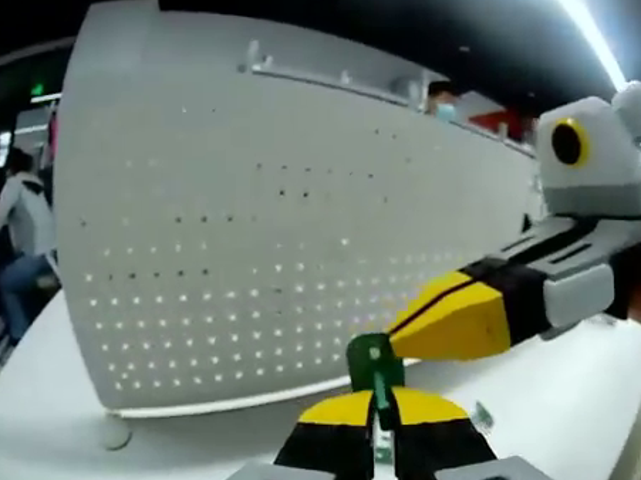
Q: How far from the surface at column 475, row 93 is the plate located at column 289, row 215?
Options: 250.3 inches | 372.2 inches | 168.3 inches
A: 168.3 inches
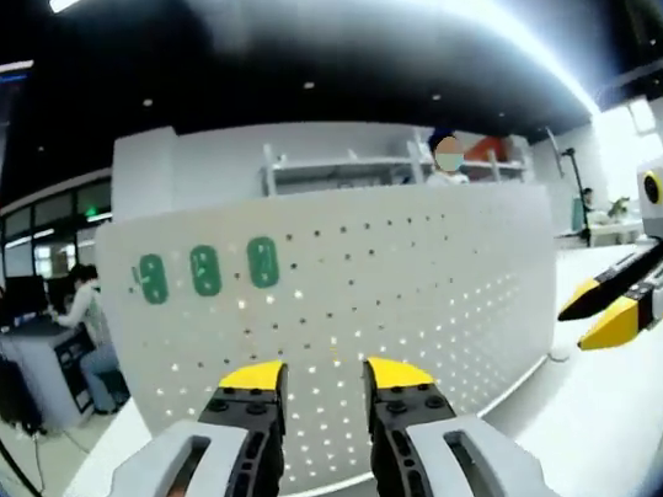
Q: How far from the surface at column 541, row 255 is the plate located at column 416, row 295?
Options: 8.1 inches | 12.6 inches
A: 12.6 inches
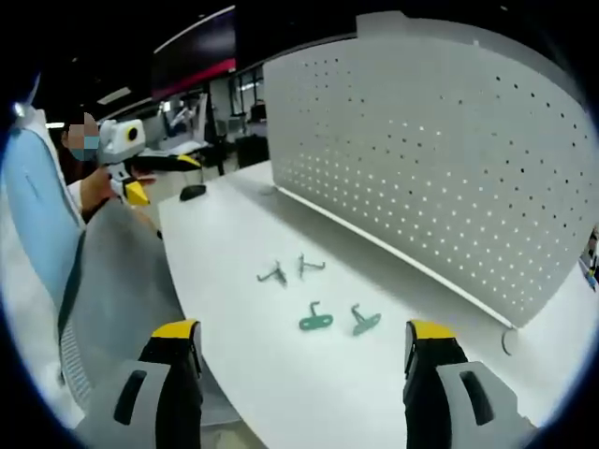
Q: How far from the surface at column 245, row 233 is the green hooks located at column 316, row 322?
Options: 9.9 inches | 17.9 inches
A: 9.9 inches
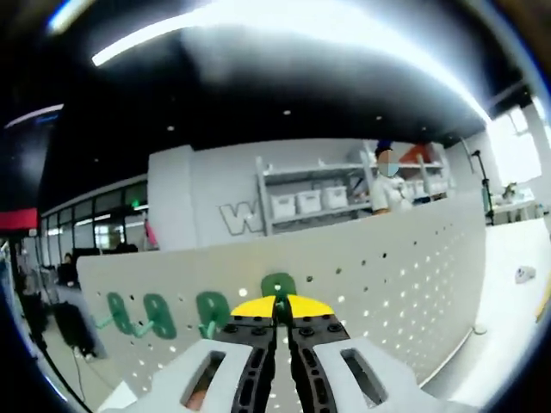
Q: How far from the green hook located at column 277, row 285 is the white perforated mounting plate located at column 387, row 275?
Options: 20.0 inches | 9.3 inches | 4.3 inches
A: 4.3 inches
